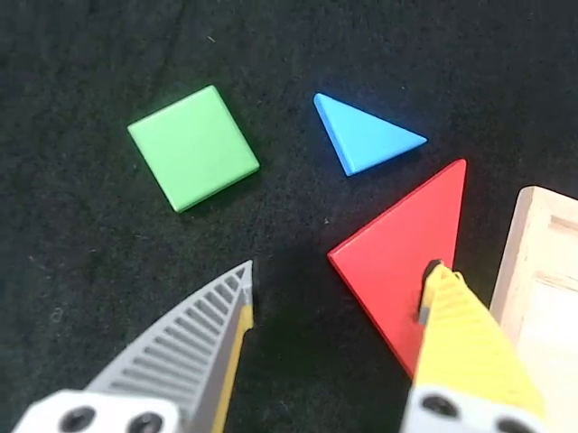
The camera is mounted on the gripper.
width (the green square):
34 millimetres.
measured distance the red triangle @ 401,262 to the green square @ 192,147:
88 millimetres.
